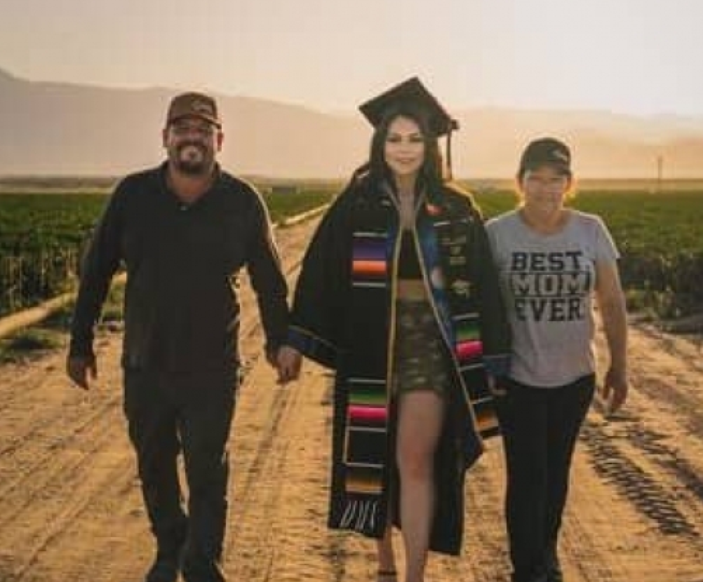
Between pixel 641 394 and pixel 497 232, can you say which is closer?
pixel 497 232

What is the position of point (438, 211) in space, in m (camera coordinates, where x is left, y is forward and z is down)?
(-0.32, 5.29, -0.29)

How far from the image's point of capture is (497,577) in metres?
6.10

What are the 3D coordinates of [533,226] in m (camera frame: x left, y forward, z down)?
(-0.70, 5.52, -0.25)

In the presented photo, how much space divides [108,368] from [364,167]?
7949mm

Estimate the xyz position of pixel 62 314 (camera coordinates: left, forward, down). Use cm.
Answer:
(355, 1776, 29)

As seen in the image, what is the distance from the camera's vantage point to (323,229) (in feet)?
17.9

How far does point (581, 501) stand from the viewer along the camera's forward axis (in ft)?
24.8

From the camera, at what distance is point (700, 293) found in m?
19.8

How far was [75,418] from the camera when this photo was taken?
10.1 meters

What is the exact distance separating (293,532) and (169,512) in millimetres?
1078

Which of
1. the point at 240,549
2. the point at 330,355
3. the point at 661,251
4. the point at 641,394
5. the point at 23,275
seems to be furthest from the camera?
the point at 661,251

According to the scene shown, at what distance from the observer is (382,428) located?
17.4 ft

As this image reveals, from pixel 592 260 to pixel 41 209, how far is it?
5562cm

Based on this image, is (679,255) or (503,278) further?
(679,255)

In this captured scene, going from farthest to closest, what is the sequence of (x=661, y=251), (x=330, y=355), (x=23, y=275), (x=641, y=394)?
(x=661, y=251) > (x=23, y=275) > (x=641, y=394) > (x=330, y=355)

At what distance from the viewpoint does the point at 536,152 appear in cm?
547

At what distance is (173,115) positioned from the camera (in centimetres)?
551

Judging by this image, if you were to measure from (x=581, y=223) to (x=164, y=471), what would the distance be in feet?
6.34

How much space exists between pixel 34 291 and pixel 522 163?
15.8 m

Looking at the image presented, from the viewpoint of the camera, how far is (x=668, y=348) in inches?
585

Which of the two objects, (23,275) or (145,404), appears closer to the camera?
(145,404)

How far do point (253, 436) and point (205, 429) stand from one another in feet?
12.9
